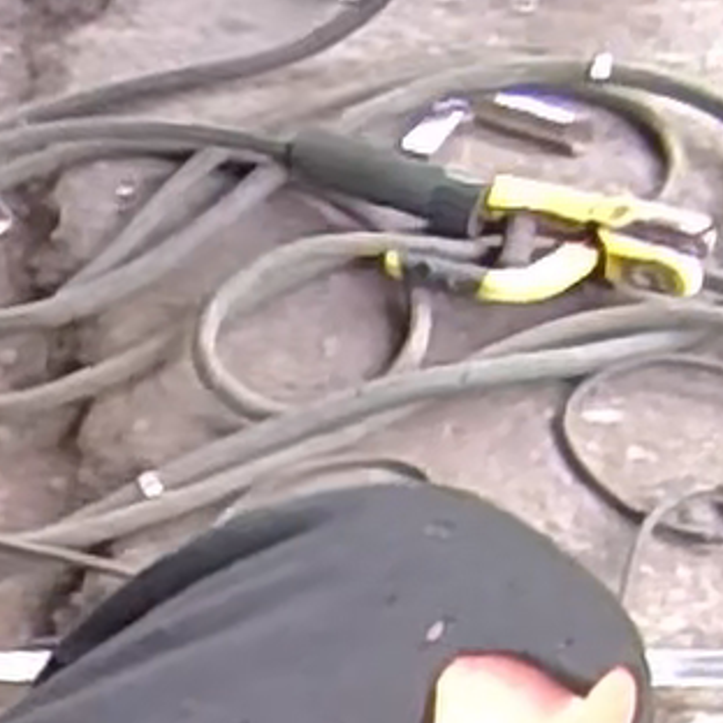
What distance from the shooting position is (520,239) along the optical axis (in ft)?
3.34

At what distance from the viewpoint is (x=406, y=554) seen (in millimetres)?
414

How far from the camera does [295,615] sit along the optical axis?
401mm

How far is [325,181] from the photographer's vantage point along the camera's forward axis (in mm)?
1073

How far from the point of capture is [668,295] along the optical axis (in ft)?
3.29

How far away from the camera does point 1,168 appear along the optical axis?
1.14 metres

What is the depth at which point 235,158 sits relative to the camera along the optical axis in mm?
1101

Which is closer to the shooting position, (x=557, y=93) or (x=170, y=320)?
(x=170, y=320)

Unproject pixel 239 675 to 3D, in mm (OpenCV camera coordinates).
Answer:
(-27, 70, 387)

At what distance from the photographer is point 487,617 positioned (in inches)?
15.95

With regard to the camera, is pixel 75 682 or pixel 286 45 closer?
pixel 75 682

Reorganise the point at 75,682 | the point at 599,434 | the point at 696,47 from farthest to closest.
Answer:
the point at 696,47, the point at 599,434, the point at 75,682

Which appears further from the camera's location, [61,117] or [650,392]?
[61,117]

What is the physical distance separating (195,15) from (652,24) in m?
0.33

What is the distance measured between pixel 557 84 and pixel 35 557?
49.0 cm

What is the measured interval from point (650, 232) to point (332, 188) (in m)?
0.19

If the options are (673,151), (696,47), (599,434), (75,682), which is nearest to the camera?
(75,682)

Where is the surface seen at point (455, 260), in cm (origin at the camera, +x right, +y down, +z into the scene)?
(5.4, -5.7, 101.1)

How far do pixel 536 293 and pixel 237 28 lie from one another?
1.138 ft

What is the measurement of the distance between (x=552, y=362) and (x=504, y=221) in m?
0.10

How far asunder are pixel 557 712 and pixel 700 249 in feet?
2.09

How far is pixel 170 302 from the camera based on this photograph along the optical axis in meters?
1.02

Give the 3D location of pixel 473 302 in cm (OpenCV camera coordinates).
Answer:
(6.4, -3.3, 100.0)
